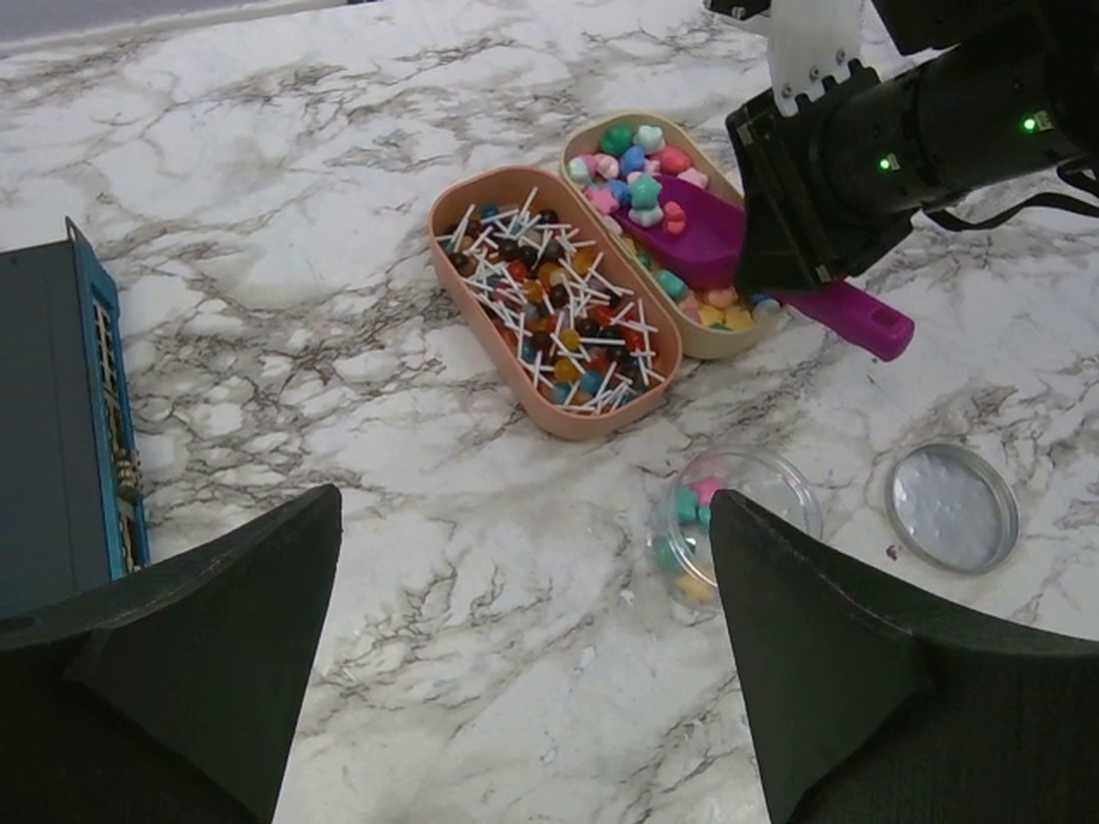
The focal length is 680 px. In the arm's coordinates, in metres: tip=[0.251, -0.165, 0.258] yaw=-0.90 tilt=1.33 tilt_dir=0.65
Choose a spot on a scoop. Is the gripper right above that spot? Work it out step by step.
Scoop: at (704, 256)
Where the gripper would land: (493, 650)
Offset right in the image ≈ 0.127 m
Offset up in the image ≈ 0.242 m
Image right, in the arm's axes = (cos(yaw), sin(yaw)) = (cos(-0.90), sin(-0.90)) = (0.622, -0.783)
Image up, in the arm's axes = (-sin(yaw), cos(yaw)) = (0.783, 0.622)
Move = offset right · image right + offset up · image up = 0.127 · (0.622, -0.783) + 0.242 · (0.783, 0.622) = (0.268, 0.051) m
New position = tip + move = (0.251, -0.165) + (0.268, 0.051) = (0.519, -0.114) m
Length of the move = √(0.268² + 0.051²) = 0.273 m
Lined up (within 0.02 m)? 0.273 ≥ 0.02, so no
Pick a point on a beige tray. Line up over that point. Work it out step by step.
Beige tray: at (509, 184)
Where the gripper would land: (493, 650)
Offset right in the image ≈ -0.003 m
Offset up in the image ≈ 0.300 m
Image right, in the arm's axes = (cos(yaw), sin(yaw)) = (cos(-0.90), sin(-0.90)) = (0.622, -0.783)
Image up, in the arm's axes = (-sin(yaw), cos(yaw)) = (0.783, 0.622)
Move = offset right · image right + offset up · image up = -0.003 · (0.622, -0.783) + 0.300 · (0.783, 0.622) = (0.233, 0.189) m
New position = tip + move = (0.251, -0.165) + (0.233, 0.189) = (0.484, 0.024) m
Length of the move = √(0.233² + 0.189²) = 0.300 m
Lined up before moving (within 0.02 m)? 0.300 ≥ 0.02, so no
